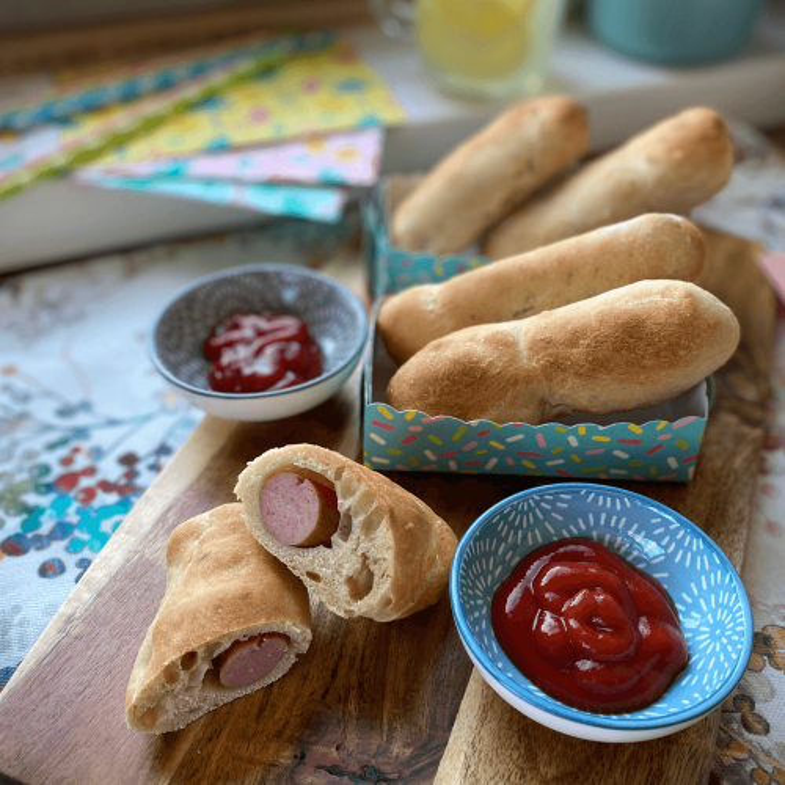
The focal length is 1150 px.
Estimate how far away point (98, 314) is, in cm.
55.4
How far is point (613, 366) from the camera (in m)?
0.409
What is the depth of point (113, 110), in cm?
60.4
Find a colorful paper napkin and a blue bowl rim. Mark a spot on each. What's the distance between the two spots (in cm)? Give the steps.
Colorful paper napkin: pixel (273, 107), depth ≈ 61.4 cm
Blue bowl rim: pixel (553, 702), depth ≈ 34.0 cm
Offset in the image plane ≈ 26.8 cm
Depth offset = 61.4 - 34.0 = 27.4 cm
Total distance = sqrt(offset in the image plane^2 + depth offset^2) = sqrt(26.8^2 + 27.4^2) = 38.3 cm
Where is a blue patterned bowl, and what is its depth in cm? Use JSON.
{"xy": [641, 548], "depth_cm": 39.1}
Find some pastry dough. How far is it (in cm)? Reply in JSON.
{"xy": [573, 357], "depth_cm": 41.1}
